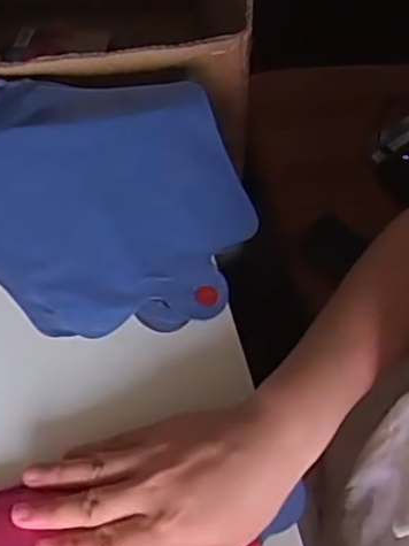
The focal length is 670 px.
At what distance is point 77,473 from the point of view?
39.3cm

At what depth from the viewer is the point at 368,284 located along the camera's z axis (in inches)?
17.36

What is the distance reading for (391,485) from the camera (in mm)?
394

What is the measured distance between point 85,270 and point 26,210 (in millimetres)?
68

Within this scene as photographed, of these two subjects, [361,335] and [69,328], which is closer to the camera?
[361,335]

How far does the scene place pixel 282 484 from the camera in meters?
0.382

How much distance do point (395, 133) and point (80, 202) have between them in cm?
67.9

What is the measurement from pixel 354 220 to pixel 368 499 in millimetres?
543

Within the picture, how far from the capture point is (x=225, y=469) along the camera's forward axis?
37.4cm

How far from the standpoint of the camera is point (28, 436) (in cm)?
42.6

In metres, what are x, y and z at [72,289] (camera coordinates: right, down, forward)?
(-0.091, 0.010, 0.469)

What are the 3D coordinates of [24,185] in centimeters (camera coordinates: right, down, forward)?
(-13.7, -6.7, 50.6)

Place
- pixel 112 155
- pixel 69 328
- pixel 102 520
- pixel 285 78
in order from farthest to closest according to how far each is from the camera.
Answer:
pixel 285 78 > pixel 112 155 > pixel 69 328 > pixel 102 520

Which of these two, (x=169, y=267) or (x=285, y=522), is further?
(x=169, y=267)

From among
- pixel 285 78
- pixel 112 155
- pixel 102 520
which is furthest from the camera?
pixel 285 78

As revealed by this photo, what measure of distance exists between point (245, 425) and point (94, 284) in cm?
15.5

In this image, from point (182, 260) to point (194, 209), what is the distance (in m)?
0.046

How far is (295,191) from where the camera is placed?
0.929 meters

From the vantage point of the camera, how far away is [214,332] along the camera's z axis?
0.466 m

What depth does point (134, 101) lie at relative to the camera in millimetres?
561

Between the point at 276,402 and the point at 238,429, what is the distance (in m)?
0.027

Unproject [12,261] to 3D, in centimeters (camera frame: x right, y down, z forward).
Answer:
(-13.6, -0.9, 47.6)

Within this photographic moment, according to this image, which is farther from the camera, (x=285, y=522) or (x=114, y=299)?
(x=114, y=299)
